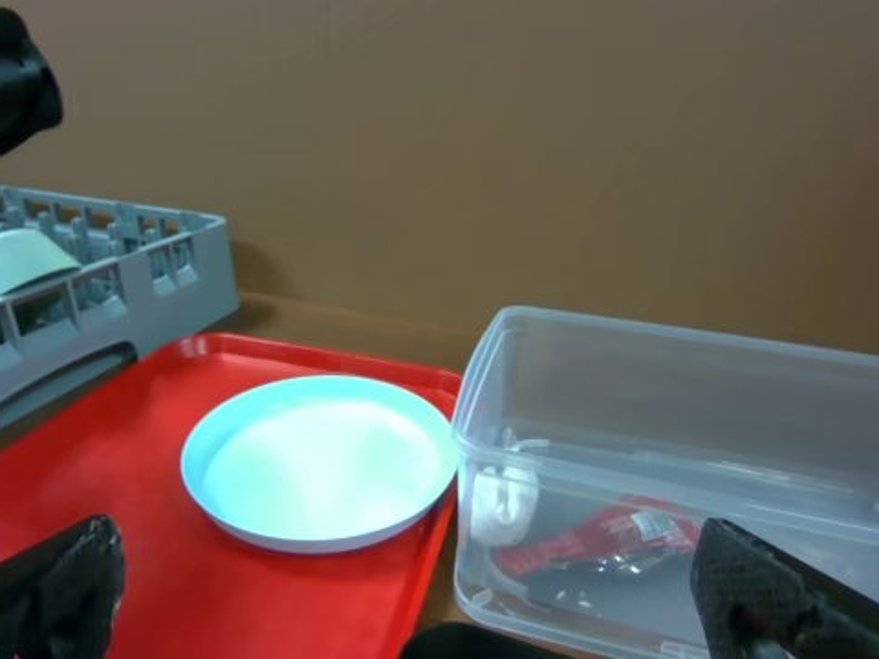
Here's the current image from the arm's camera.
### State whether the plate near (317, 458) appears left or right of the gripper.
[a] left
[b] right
a

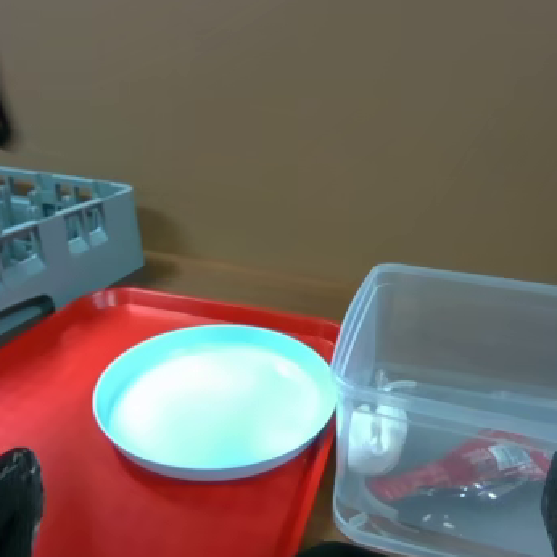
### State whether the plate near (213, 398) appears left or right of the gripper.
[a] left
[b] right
a

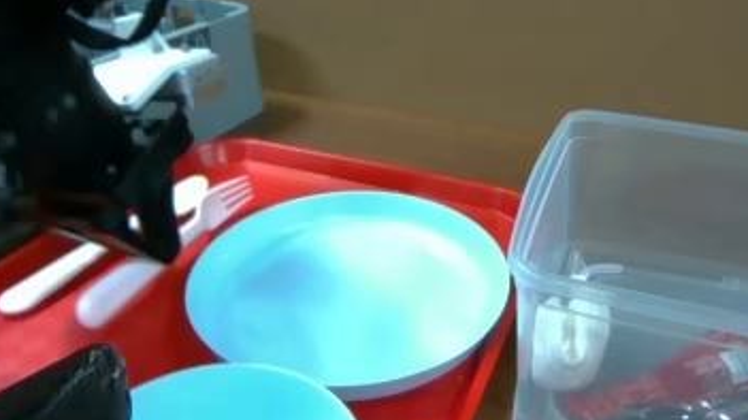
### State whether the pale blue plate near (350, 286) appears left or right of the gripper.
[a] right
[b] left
b

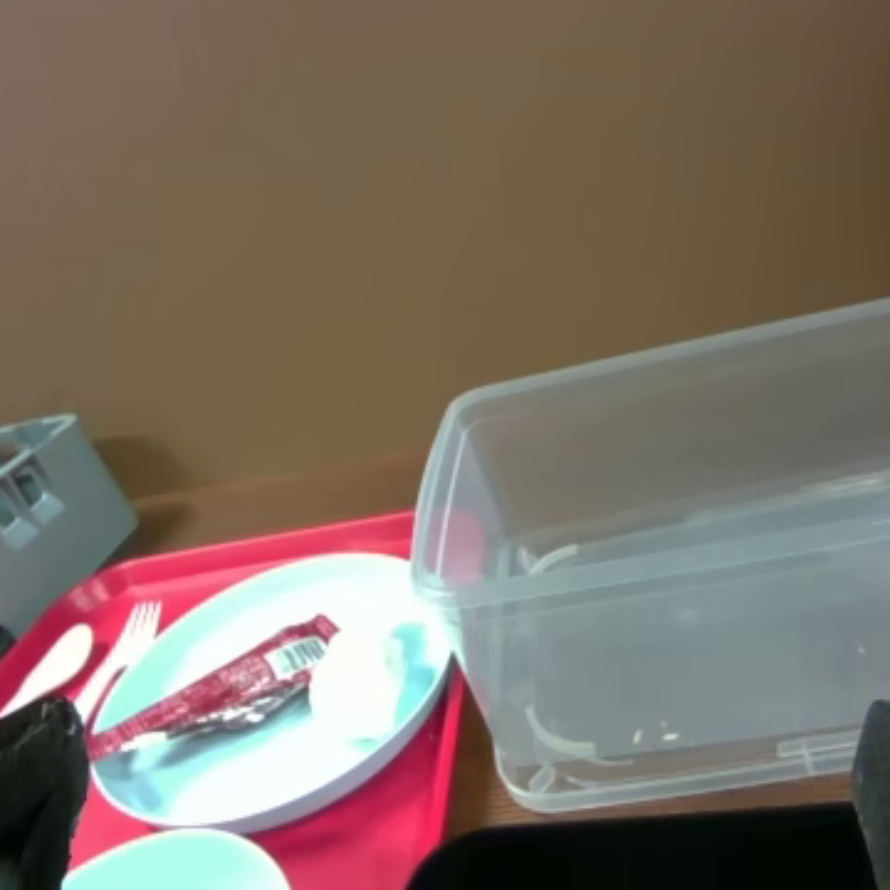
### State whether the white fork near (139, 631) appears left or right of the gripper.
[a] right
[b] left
b

